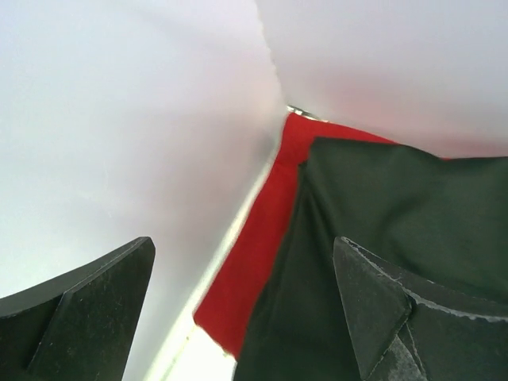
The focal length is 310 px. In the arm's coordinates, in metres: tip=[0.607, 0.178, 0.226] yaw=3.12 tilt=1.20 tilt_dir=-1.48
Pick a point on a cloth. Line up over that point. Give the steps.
Cloth: pixel (223, 313)
Spot straight below the gripper: (279, 264)
Gap right in the image ≈ -0.049 m
Gap up in the image ≈ -0.034 m
Image right, in the arm's axes = (cos(yaw), sin(yaw)) = (cos(3.12), sin(3.12)) = (-1.000, 0.022)
Image up, in the arm's axes = (-sin(yaw), cos(yaw)) = (-0.022, -1.000)
Move = gap right * image right + gap up * image up = -0.049 * (-1.000, 0.022) + (-0.034) * (-0.022, -1.000) = (0.050, 0.033) m
Goal = tip + move = (0.607, 0.178) + (0.050, 0.033) = (0.657, 0.211) m
Distance to move = sqrt(0.050^2 + 0.033^2) = 0.060 m
Lined up to begin with (within 0.02 m)? 0.060 >= 0.02, so no
